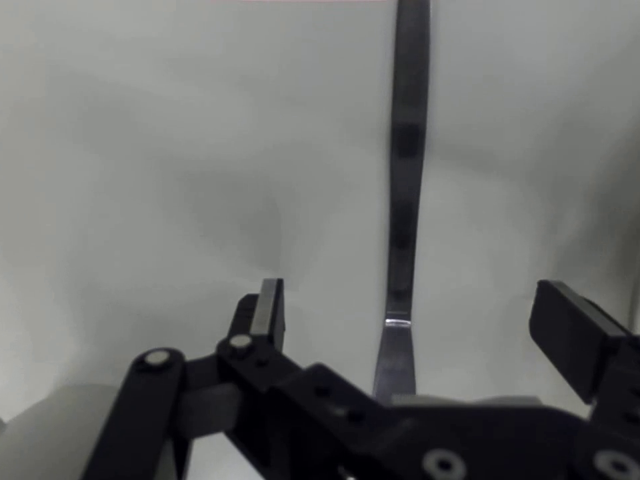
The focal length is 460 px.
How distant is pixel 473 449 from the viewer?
0.247 ft

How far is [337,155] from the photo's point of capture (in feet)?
0.51

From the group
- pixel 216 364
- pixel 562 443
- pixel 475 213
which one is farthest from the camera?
pixel 475 213

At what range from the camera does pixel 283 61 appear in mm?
150

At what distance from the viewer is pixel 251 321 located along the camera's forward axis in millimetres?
130

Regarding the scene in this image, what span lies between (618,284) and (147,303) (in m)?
0.17

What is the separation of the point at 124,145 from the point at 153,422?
0.345 ft

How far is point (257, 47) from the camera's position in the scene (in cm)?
15.0

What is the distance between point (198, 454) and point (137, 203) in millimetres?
103

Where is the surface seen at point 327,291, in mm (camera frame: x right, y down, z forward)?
(3, 19, 167)

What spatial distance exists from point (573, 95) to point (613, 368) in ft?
0.30

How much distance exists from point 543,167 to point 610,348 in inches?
2.56

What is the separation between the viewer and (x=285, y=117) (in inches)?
6.07

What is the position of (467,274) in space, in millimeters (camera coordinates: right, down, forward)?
(53, 12, 164)

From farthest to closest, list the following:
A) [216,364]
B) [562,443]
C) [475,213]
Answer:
[475,213], [216,364], [562,443]

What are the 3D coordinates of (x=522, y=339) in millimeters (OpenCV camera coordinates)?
(74, 36, 169)

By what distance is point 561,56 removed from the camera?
14.8cm

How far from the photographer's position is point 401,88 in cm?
15.1

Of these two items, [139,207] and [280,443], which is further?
[139,207]

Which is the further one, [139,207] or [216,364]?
[139,207]

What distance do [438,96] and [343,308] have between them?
81 mm

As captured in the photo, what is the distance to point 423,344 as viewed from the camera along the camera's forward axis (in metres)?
0.17

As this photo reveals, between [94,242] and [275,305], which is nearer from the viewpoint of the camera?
[275,305]
